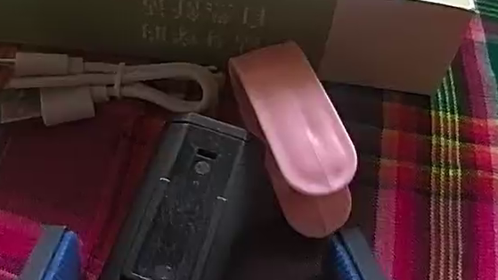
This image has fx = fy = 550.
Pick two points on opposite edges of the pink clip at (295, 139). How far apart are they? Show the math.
Real size ≈ 1.9 cm
Opposite edges: (267, 152), (341, 120)
Size in pixels = √((341 - 267)² + (152 - 120)²) = 81 px
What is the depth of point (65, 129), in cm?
15.0
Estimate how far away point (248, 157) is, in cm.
12.4
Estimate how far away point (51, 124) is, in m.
0.148
